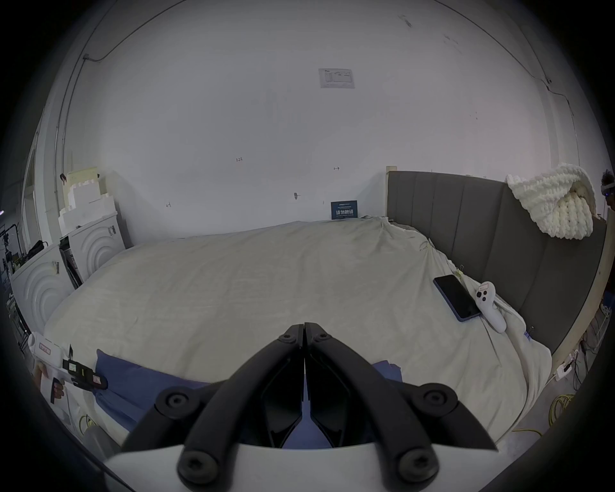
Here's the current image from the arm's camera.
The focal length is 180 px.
Work out how far the point at column 466, row 230 is from the camera's viewpoint.
(a) 418mm
(b) 209mm
a
Depth reading at the phone at pixel column 458, row 298?
(a) 590mm
(b) 352mm
b
Measure how far the phone at pixel column 458, row 298 and the point at column 385, row 344 are from each other.
(a) 247mm
(b) 395mm
a
What's the range from the camera to the point at column 223, row 300?
(a) 298mm
(b) 469mm
b
From the camera, how far is the point at column 385, row 344?
(a) 606mm
(b) 304mm
b
Estimate the camera's range to the point at column 164, row 287.
(a) 523mm
(b) 261mm
(c) 2093mm
(d) 1046mm
a
What distance separates the point at column 369, row 249 from the camera?
(a) 663mm
(b) 336mm
a
